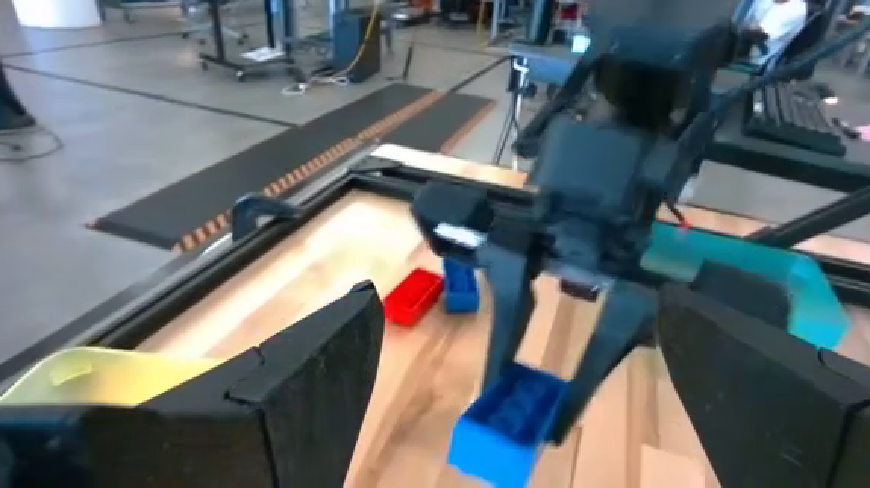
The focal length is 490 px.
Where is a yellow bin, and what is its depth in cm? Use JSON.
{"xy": [85, 375], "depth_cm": 30.9}
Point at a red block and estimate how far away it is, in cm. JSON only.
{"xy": [416, 293], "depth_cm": 46.7}
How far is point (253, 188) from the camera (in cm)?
247.5
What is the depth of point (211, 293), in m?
0.463
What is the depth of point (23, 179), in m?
2.342
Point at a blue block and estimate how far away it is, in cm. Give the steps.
Location: (502, 428)
Opposite edges: (471, 406), (545, 441)
Apparent size = √((545 − 471)² + (441 − 406)²) = 82 px
Actual size ≈ 3.2 cm
Distance from the camera = focal length × actual size / apparent size = 490 × 3.2 / 82 = 19.1 cm
